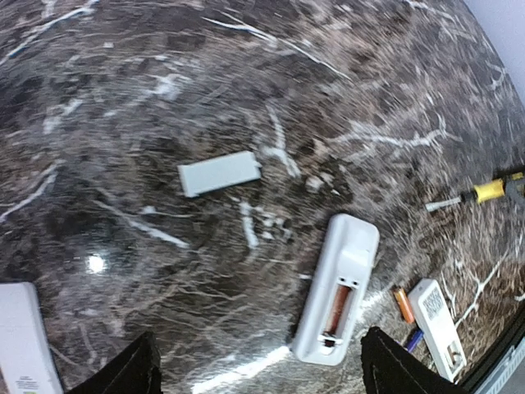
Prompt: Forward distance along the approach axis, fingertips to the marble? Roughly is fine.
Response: 24 centimetres along the approach axis.

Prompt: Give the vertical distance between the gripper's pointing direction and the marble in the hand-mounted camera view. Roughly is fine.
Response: Roughly 6 centimetres up.

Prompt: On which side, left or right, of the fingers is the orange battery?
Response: The answer is right.

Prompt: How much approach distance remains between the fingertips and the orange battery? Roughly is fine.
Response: Close to 12 centimetres.

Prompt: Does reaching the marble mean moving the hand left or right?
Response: It's right for the marble.

